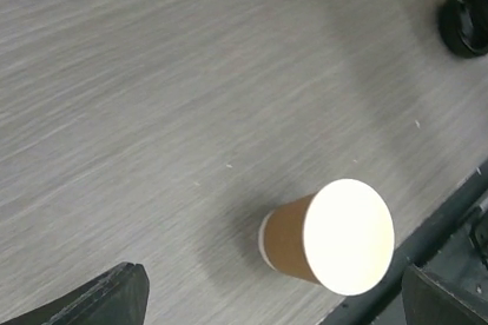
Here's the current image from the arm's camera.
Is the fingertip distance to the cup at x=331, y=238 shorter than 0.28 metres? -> yes
